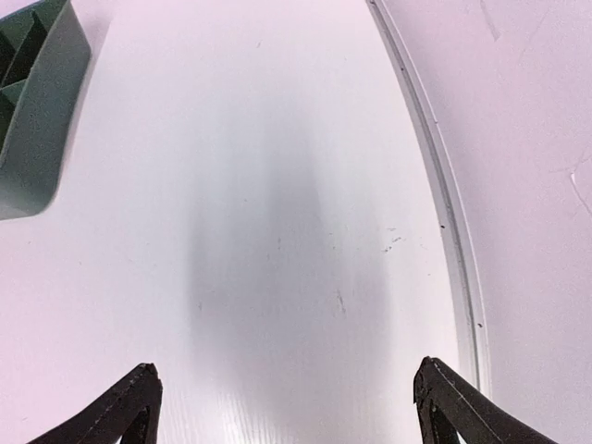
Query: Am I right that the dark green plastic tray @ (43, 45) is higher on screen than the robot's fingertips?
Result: Yes.
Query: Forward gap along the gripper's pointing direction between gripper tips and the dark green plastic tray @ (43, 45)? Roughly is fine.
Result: Approx. 18 cm.
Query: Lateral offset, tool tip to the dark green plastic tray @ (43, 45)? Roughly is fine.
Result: 21 cm left.
